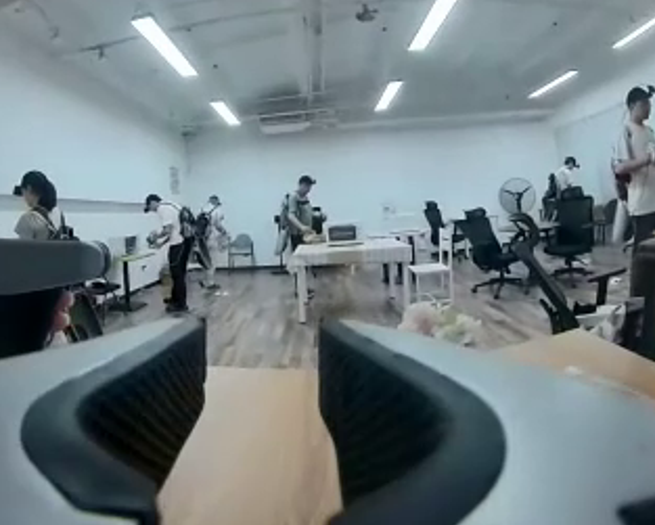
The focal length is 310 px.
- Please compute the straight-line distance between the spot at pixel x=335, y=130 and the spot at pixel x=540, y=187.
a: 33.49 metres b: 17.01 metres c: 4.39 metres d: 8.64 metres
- c
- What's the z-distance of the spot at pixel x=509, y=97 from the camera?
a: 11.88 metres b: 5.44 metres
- b
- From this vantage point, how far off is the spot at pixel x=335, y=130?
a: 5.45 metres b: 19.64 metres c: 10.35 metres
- a
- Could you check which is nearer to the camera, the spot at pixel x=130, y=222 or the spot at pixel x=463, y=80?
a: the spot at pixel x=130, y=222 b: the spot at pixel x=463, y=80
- a
